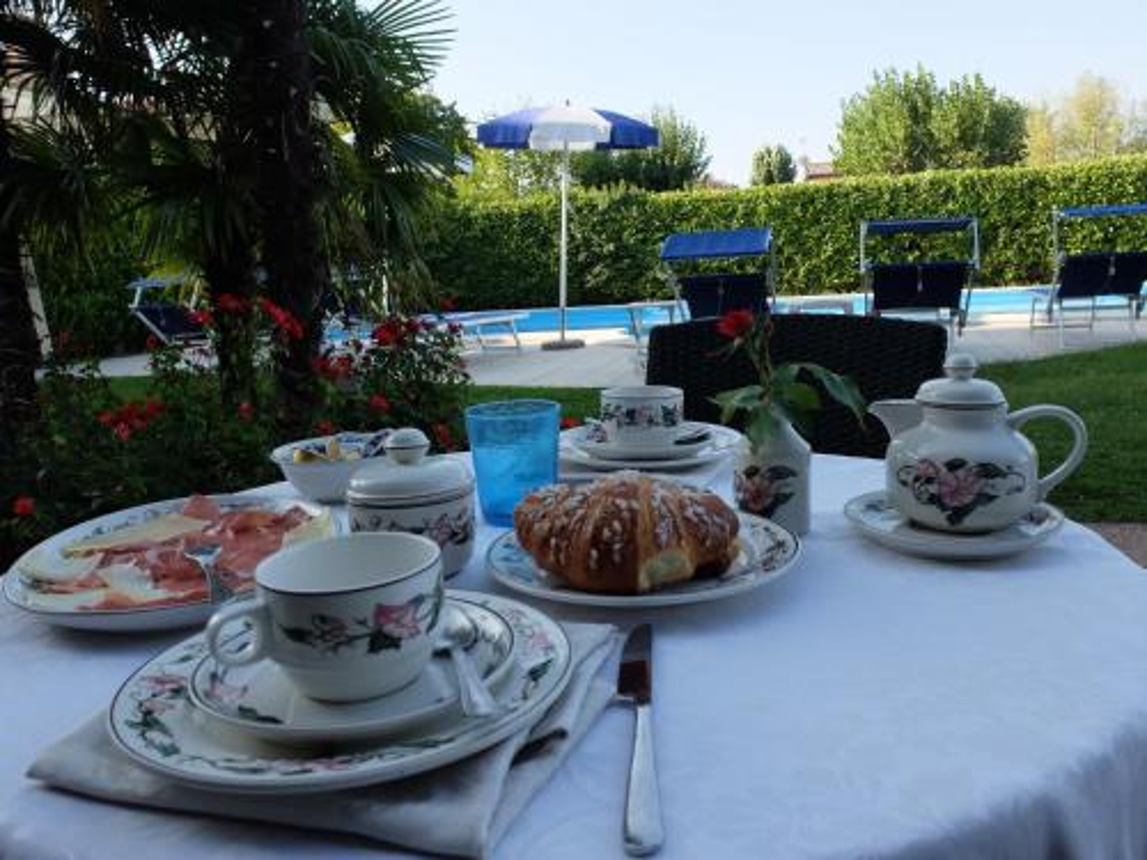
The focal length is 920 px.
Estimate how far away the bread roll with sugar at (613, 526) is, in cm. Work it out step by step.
Endpoints: (513, 529), (740, 529)
Real span ≈ 21.5 cm
Apparent span = 740 − 513 = 227 px
Distance = focal length × real span ÷ apparent span = 920 × 21.5 ÷ 227 = 87.1 cm
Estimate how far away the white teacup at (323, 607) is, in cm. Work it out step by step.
Endpoints: (210, 618), (440, 616)
Real span ≈ 15.7 cm
Apparent span = √((440 − 210)² + (618 − 616)²) = 230 px
Distance = focal length × real span ÷ apparent span = 920 × 15.7 ÷ 230 = 62.8 cm
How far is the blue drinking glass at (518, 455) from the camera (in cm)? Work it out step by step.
Endpoints: (509, 399), (509, 527)
Real span ≈ 16.5 cm
Apparent span = 527 − 399 = 128 px
Distance = focal length × real span ÷ apparent span = 920 × 16.5 ÷ 128 = 118.6 cm
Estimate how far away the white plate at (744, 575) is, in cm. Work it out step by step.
Endpoints: (489, 575), (800, 547)
Real span ≈ 31.1 cm
Apparent span = √((800 − 489)² + (575 − 547)²) = 312 px
Distance = focal length × real span ÷ apparent span = 920 × 31.1 ÷ 312 = 91.7 cm
